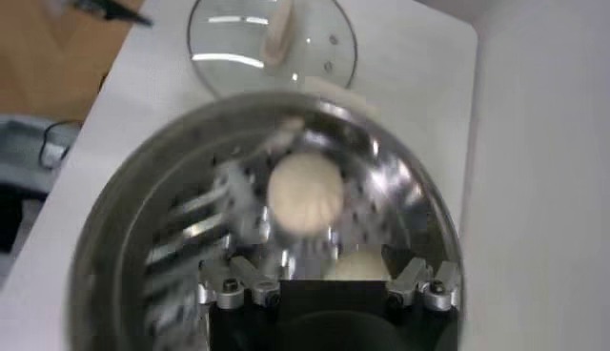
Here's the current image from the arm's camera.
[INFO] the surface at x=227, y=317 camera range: 138 mm
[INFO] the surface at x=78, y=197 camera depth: 418 mm
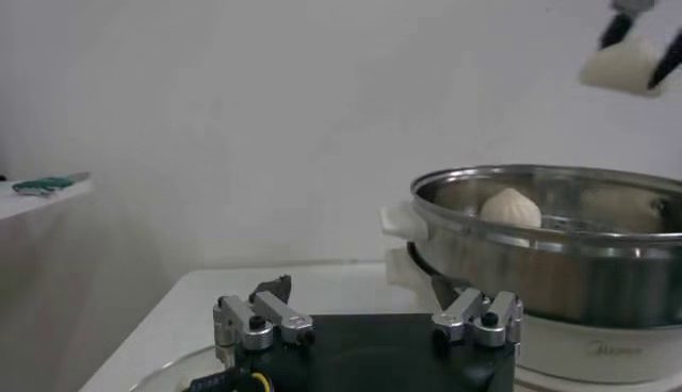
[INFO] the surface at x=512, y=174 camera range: 499 mm
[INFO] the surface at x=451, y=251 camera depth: 322 mm
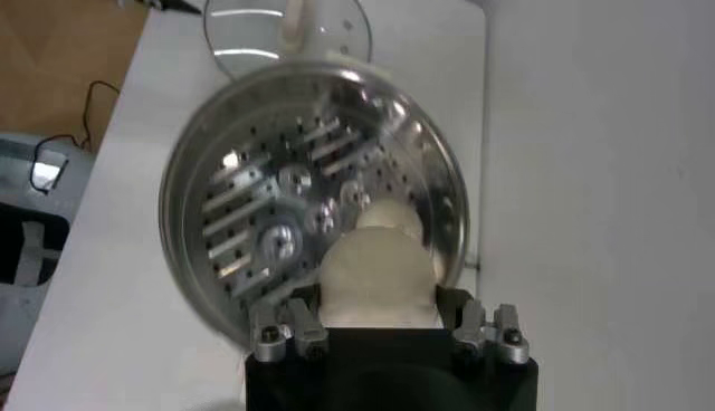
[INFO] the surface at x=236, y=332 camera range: 315 mm
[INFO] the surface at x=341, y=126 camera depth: 447 mm
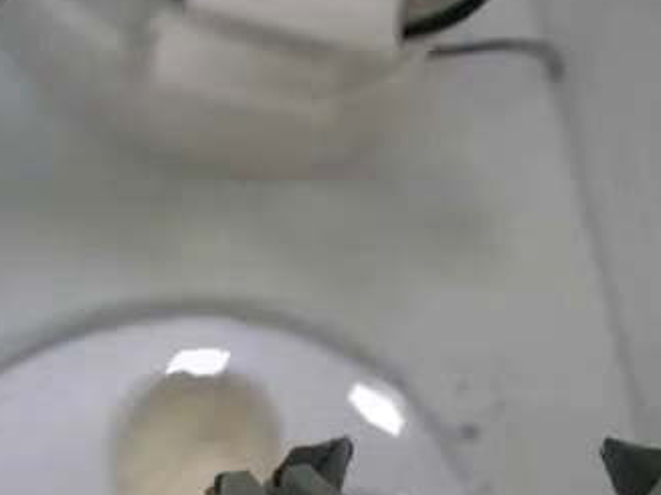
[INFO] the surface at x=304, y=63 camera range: 330 mm
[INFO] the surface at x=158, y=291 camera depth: 397 mm
